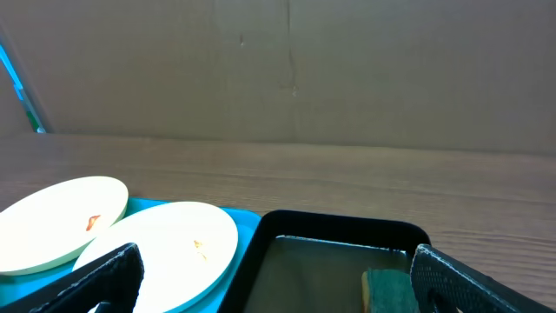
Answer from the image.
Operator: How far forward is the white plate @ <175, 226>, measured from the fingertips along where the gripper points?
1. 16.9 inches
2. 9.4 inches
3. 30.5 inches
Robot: 2.
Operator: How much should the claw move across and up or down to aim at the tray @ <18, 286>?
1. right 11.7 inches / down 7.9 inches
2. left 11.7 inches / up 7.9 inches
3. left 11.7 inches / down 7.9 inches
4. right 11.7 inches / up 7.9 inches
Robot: 3.
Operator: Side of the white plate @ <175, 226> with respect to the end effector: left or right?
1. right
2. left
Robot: 2.
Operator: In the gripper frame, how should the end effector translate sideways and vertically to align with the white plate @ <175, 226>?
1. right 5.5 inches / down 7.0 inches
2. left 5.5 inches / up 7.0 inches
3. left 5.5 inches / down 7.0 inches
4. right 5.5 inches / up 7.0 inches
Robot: 3.
